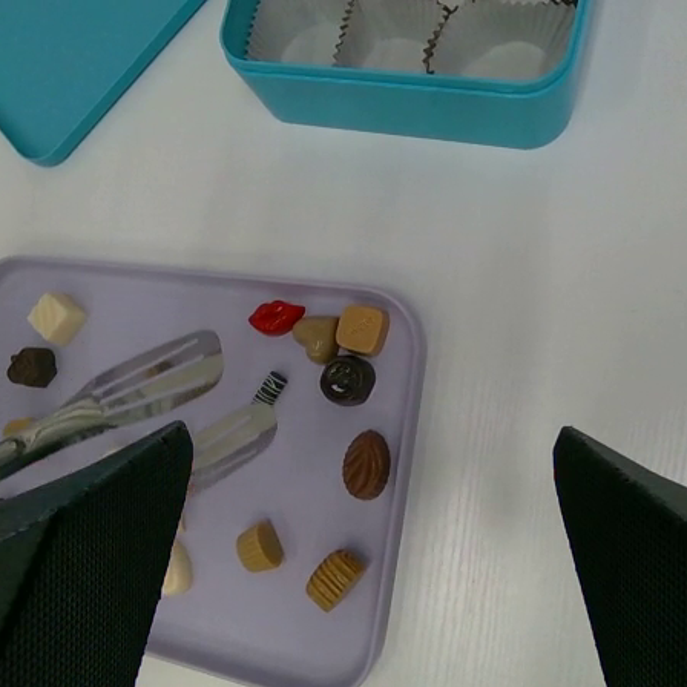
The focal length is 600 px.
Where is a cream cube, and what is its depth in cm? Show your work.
Position in the image: (57, 315)
Opposite edges: (39, 299), (74, 335)
Size in the image = sqrt((74 - 39)**2 + (335 - 299)**2) = 50 px
True size ~ 3.1 cm
Depth = focal length * true size / size in the image = 600 * 3.1 / 50 = 37.2 cm
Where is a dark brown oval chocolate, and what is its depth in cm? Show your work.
Position in the image: (367, 463)
Opposite edges: (366, 431), (366, 499)
Size in the image = 499 - 431 = 68 px
True size ~ 3.5 cm
Depth = focal length * true size / size in the image = 600 * 3.5 / 68 = 30.9 cm
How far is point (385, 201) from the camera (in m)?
0.340
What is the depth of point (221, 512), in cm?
34.2
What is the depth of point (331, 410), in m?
0.332
